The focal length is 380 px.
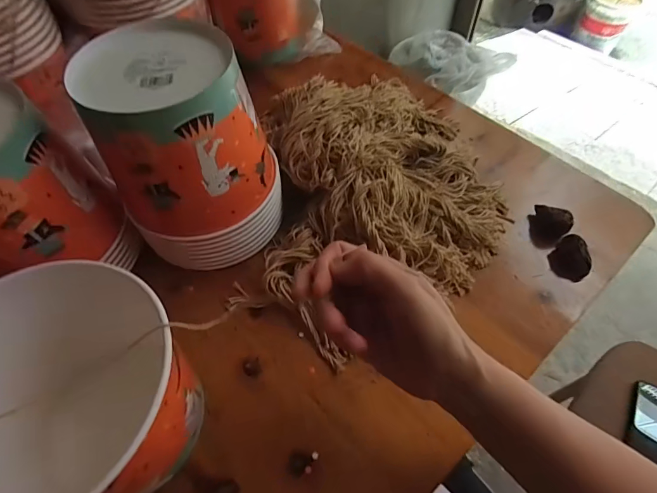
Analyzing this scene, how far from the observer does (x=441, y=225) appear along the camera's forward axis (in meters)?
0.40

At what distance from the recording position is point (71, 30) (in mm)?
458

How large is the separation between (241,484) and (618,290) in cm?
125.4

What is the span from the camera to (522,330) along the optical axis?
1.242 ft

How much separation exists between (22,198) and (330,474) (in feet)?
1.07

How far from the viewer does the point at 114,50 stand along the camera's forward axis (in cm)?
32.1

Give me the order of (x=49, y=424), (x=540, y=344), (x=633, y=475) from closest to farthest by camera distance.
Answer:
(x=633, y=475) → (x=49, y=424) → (x=540, y=344)

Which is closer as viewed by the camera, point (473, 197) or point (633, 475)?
point (633, 475)

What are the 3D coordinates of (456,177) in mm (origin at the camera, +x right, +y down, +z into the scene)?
(149, -81, 446)

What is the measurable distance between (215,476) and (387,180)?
1.024 ft

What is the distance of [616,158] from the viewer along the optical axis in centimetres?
157.2

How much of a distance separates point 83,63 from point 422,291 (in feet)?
1.03

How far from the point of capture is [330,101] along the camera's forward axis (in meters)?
0.47

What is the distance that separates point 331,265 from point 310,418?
0.533 ft

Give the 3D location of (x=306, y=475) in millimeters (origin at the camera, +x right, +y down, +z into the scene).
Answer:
(-17, 187, 314)

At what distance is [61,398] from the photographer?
0.32m

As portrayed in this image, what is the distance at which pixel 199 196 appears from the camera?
0.34 metres

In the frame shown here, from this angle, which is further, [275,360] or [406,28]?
[406,28]

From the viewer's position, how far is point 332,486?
308 millimetres

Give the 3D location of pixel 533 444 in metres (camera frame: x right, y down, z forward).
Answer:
(0.129, 0.125, 0.242)

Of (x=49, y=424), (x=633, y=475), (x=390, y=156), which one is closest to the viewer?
(x=633, y=475)

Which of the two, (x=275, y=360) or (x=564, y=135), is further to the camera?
(x=564, y=135)

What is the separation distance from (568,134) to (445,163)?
1.55 m
